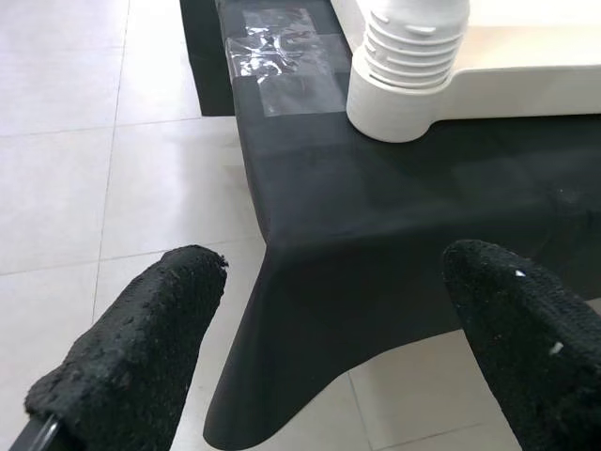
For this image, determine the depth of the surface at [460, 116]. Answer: Approx. 245mm.
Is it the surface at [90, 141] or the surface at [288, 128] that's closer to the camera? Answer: The surface at [288, 128].
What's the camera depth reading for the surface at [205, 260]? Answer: Approx. 89mm.
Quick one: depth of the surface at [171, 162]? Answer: Approx. 1077mm.
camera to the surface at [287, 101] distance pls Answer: Approx. 254mm.
